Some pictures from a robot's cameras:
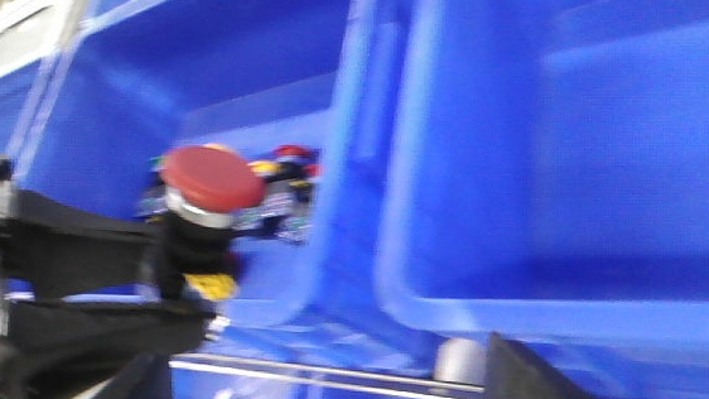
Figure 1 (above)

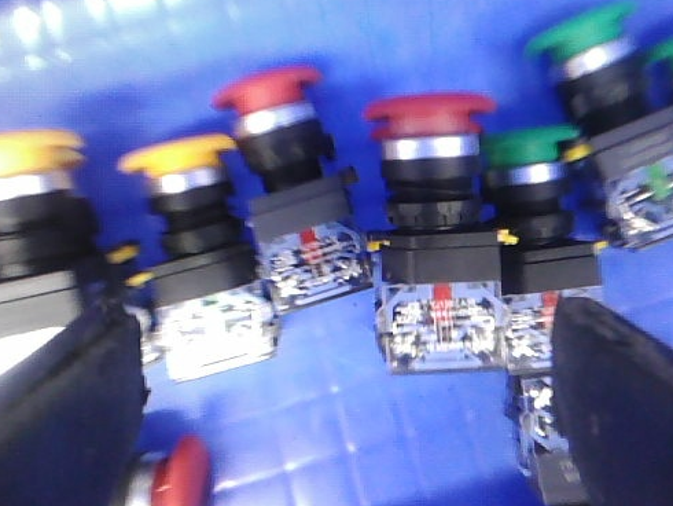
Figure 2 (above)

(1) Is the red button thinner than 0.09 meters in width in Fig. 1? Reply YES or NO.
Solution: YES
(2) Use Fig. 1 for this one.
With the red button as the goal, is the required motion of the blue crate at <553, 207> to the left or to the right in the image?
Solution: Left
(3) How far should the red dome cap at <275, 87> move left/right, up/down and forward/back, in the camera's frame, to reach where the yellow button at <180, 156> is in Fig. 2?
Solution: Left: 0.030 meters, down: 0.022 meters, back: 0.003 meters
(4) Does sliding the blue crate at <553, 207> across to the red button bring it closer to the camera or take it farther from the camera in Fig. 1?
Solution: Closer
